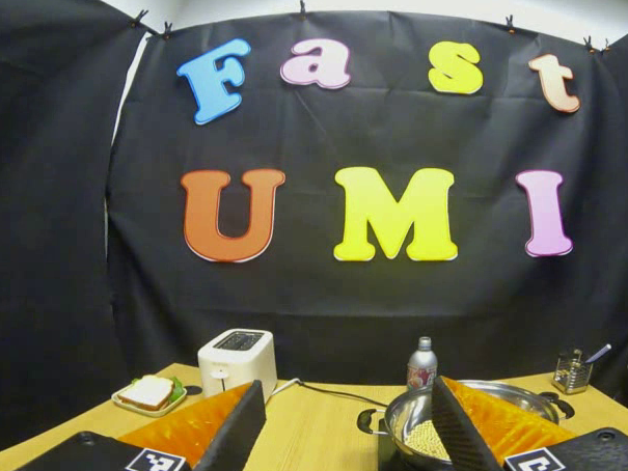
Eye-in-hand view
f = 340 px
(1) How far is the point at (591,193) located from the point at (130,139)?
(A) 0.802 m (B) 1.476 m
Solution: (B)
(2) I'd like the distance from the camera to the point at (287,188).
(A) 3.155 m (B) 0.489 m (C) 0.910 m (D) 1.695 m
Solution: (C)
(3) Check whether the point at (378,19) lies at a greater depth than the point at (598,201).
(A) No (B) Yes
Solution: (B)
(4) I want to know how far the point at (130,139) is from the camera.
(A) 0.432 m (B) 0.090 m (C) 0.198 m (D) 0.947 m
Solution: (D)
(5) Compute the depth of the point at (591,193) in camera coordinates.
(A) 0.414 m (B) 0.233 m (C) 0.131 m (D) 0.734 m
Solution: (D)
